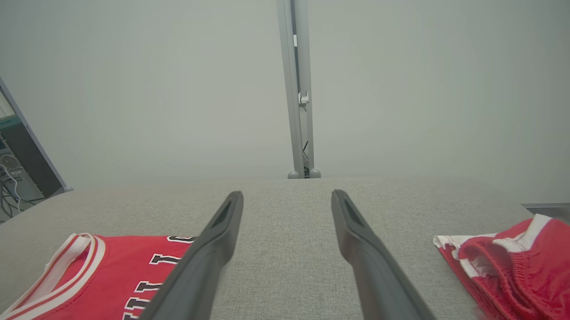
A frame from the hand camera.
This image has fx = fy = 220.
Is the spot at (233, 267) nearer than 0.4 metres to the camera or not? (yes/no)
=> Yes
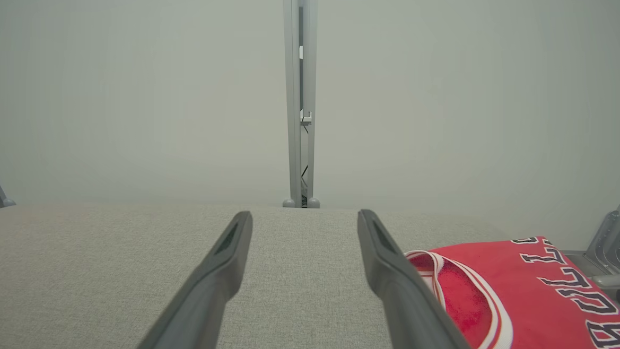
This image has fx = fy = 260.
Is the spot at (474, 221) nearer than 0.94 metres to the camera or not? (yes/no)
=> Yes
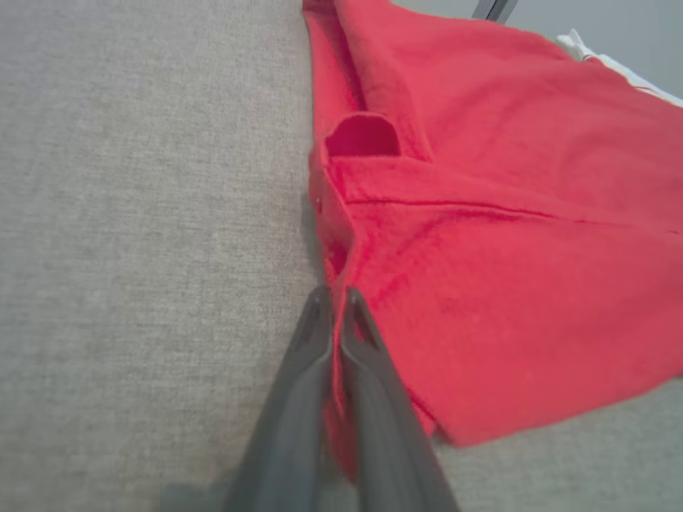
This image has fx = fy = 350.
Is the spot at (121, 30) nearer than 0.065 metres to the camera or not? (yes/no)
=> No
